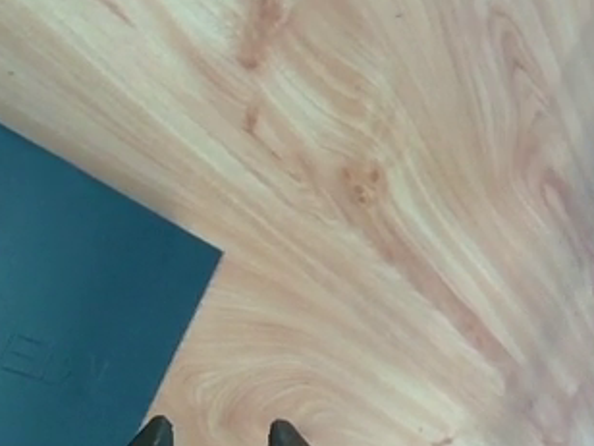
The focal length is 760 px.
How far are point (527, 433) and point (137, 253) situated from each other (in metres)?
0.407

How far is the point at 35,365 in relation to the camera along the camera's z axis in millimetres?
193

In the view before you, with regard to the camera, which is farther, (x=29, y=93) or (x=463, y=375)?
(x=463, y=375)

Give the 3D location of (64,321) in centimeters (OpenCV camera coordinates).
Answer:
(-6.3, 2.6, 19.7)

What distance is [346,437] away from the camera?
361 millimetres

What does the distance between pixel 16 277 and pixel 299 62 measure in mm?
135

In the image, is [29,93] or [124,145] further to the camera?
[124,145]

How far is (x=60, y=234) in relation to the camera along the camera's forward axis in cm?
19.1

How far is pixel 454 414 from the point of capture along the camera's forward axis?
1.440 feet

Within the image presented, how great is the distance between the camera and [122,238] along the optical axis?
0.673ft

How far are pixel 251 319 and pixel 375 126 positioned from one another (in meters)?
0.094

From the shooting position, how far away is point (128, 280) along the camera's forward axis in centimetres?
21.0

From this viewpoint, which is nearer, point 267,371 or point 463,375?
point 267,371

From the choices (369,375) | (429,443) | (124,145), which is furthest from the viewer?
(429,443)

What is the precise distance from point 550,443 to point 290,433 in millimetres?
495

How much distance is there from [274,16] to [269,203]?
0.212 ft

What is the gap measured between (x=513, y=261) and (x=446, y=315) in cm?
6.5

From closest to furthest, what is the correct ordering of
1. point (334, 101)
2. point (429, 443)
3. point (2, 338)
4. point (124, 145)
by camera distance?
1. point (2, 338)
2. point (124, 145)
3. point (334, 101)
4. point (429, 443)

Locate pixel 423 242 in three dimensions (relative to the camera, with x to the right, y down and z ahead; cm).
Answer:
(5.9, 1.0, 36.6)

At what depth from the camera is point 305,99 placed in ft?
0.930

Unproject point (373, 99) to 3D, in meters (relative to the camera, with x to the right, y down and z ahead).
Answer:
(0.030, -0.048, 0.313)

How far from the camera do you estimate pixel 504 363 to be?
46.9 centimetres

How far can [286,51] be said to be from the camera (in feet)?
0.886
